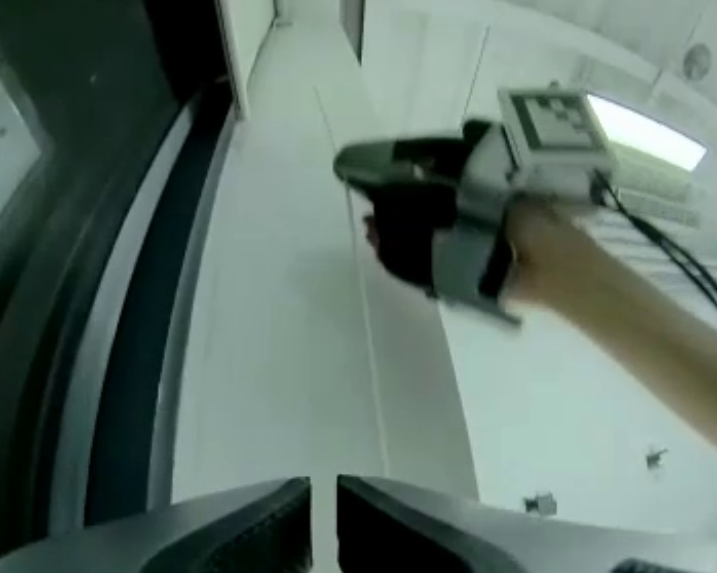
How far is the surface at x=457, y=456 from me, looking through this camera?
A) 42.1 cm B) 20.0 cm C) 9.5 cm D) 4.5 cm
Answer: B
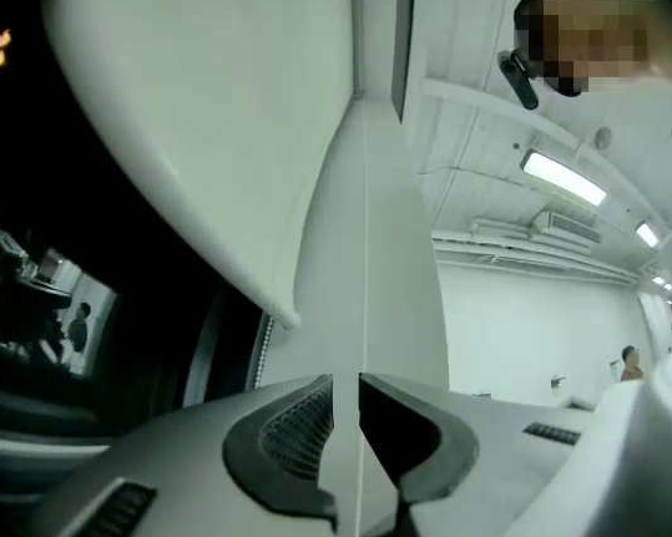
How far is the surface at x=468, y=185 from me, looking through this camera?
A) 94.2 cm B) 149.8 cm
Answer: B
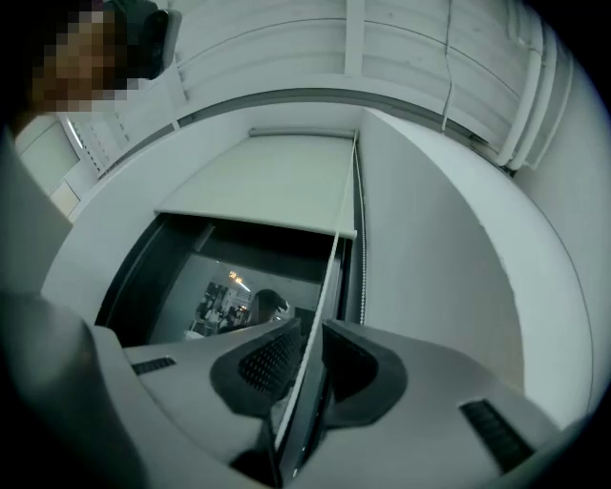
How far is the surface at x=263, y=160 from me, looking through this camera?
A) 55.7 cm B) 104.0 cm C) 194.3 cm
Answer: A
